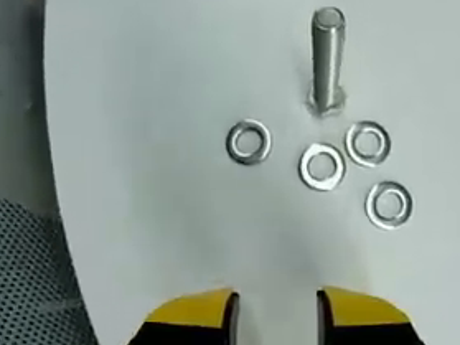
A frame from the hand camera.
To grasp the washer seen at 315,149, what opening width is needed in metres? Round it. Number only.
0.02
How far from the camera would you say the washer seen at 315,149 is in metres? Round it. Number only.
0.15
